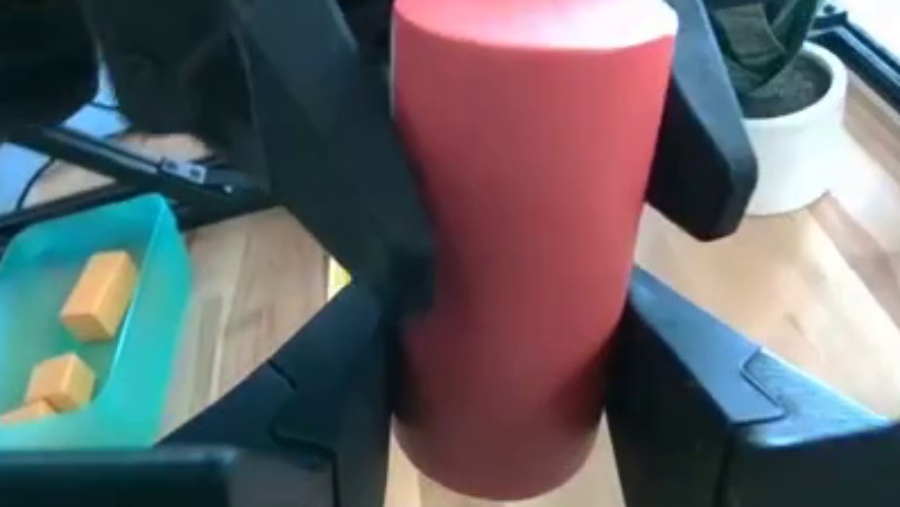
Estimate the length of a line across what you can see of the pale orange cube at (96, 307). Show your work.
Physical span ≈ 7.1 cm
Edges: (80, 340), (124, 251)
Apparent span = √((124 − 80)² + (340 − 251)²) = 99 px
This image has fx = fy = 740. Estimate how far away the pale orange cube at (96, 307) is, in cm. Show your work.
Distance = focal length × physical span / apparent span = 740 × 7.1 / 99 = 53.1 cm
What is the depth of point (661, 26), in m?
0.076
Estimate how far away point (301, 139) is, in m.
0.082
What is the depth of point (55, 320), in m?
0.559
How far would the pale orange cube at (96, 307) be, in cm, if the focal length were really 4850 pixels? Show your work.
Distance = focal length × physical span / apparent span = 4850 × 7.1 / 99 = 347.8 cm
